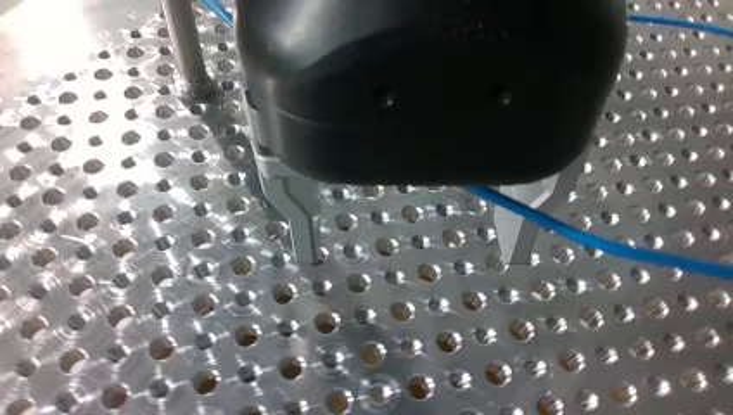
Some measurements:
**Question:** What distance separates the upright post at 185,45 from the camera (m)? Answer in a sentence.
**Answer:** The camera sees the upright post at 185,45 at a depth of 0.23 m.

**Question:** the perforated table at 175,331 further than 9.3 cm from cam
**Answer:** yes

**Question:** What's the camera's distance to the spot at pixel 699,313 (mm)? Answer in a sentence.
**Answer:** Along the camera's viewing axis, the spot at pixel 699,313 is 206 mm out.

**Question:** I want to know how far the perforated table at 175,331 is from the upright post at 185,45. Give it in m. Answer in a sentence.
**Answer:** The 3D distance between the perforated table at 175,331 and the upright post at 185,45 comes to 0.12 m.

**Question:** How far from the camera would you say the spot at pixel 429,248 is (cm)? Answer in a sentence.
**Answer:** The spot at pixel 429,248 appears at a camera distance of 21 cm.

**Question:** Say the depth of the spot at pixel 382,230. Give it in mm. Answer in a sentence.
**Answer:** The camera sees the spot at pixel 382,230 at a depth of 215 mm.

